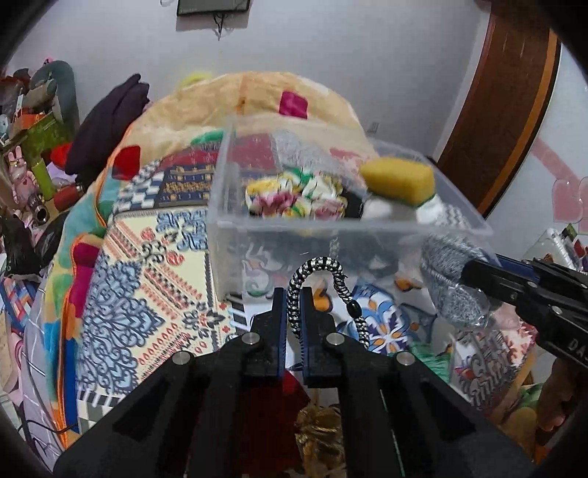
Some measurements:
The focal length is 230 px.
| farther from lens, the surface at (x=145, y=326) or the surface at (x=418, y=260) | the surface at (x=418, y=260) |
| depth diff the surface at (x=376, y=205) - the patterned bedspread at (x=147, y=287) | 1.9 inches |
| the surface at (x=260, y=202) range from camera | 6.3 inches |
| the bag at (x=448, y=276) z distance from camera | 4.9 inches |
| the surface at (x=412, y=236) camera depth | 5.3 inches |
